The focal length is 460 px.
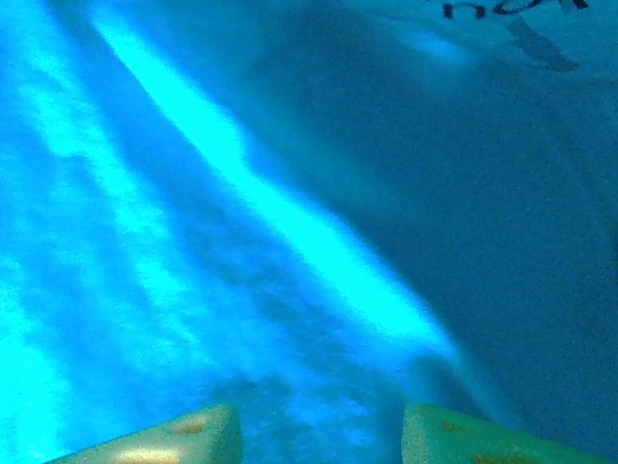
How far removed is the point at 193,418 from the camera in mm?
82

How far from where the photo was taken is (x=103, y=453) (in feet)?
0.228

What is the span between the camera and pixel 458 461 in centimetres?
6.5

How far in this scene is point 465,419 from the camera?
0.079 m
